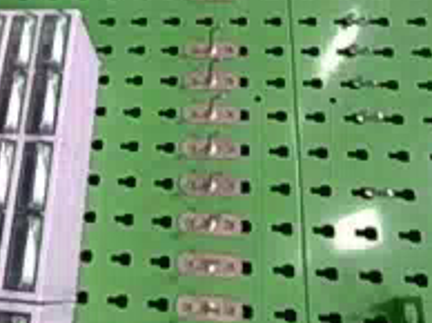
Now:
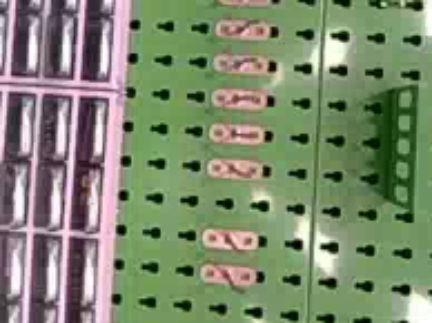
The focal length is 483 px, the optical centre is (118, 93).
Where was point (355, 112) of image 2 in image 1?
out of view
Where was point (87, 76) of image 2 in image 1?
[9, 285]
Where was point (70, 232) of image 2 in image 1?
out of view
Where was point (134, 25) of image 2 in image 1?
[89, 218]
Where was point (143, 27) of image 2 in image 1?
[99, 220]
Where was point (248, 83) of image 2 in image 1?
[219, 292]
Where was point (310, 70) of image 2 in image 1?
[292, 272]
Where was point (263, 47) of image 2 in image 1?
[234, 245]
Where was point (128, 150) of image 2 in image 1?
out of view
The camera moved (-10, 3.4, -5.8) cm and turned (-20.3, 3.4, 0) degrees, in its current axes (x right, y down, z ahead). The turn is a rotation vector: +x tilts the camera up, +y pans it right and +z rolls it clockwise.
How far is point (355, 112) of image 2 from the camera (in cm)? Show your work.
In image 1: out of view, so can't triangulate
Depth by eye ≈ 67.7 cm
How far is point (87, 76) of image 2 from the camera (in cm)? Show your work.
In image 1: (9, 285)
Lens distortion: small
Corrected for the turn = (9, 285) rotated by (20.3, -3.4, 0) degrees = (-13, 106)
Parallax in x = -13 − 87 = -100 px
Pixels from centre = -13 − 118 = -131 px
Depth = (focal length × move right − pixels from centre × move ahead) ÷ parallax = (483 × (-10) − (-131) × (-5.8)) ÷ (-100) = (-4830 − 759.8) ÷ (-100) = -5589.8 ÷ (-100) = 55.9 cm
